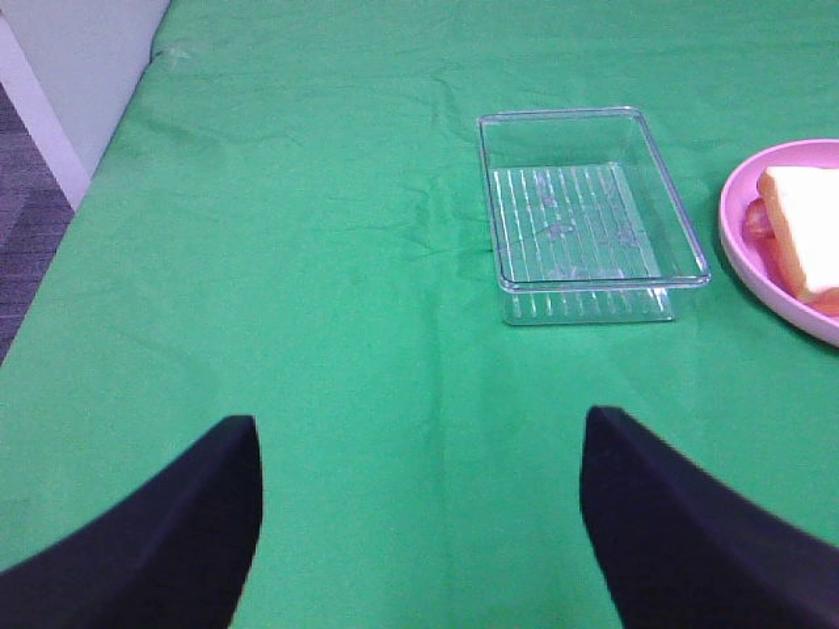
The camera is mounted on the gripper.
Ignoring sideways offset, the plate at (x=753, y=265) is ahead of the fingertips along the gripper's axis by 13.6 in.
